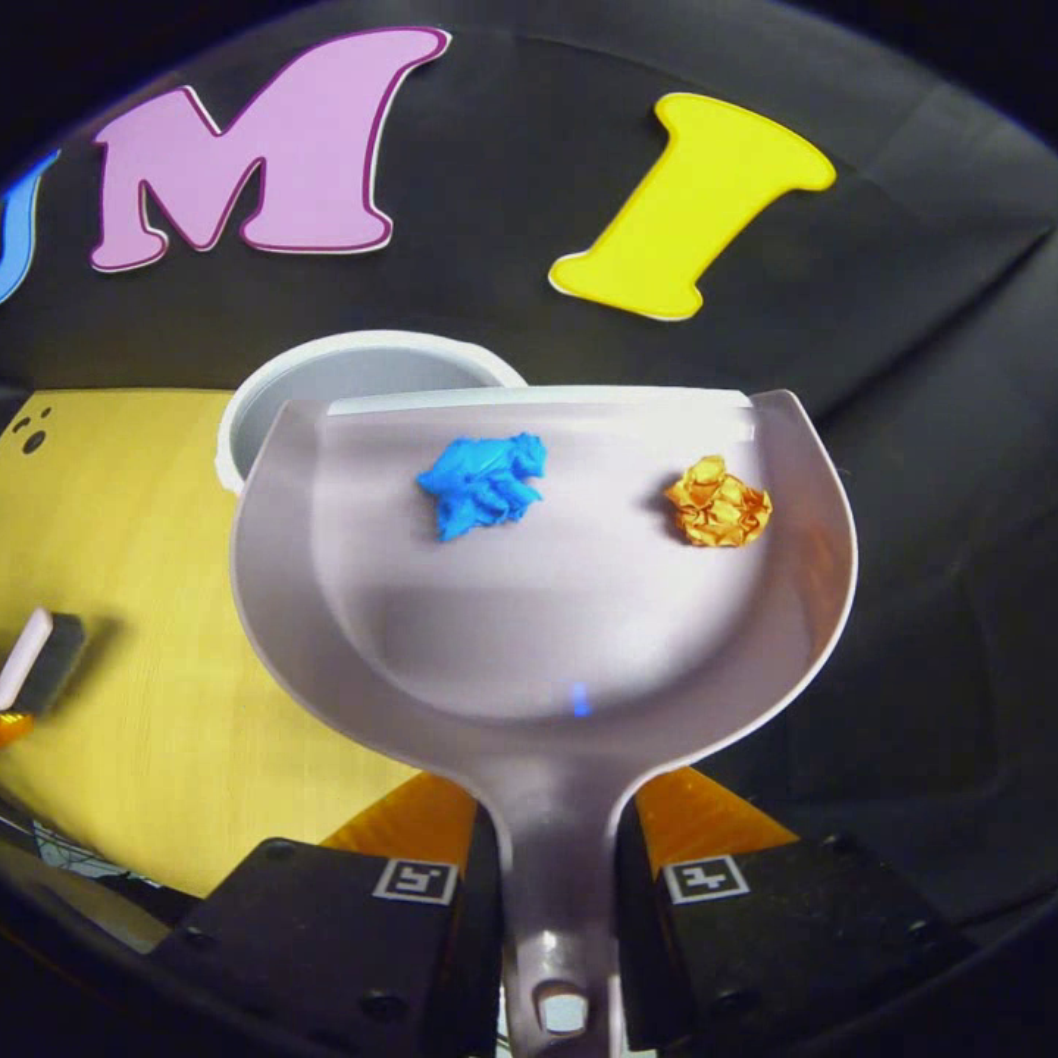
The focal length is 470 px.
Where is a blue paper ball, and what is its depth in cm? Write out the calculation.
Pixel: (481, 482)
Edges: (429, 496), (545, 463)
Size in pixels = √((545 - 429)² + (496 - 463)²) = 121 px
Actual size ≈ 4.8 cm
Depth = focal length · actual size / size in pixels = 470 · 4.8 / 121 = 18.6 cm
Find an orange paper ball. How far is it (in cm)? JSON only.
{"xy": [719, 501], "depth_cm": 17.2}
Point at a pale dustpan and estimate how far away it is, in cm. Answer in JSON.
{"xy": [551, 647], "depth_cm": 16.7}
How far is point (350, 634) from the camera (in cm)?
16.5
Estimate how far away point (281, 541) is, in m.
0.159
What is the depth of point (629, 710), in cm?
15.3
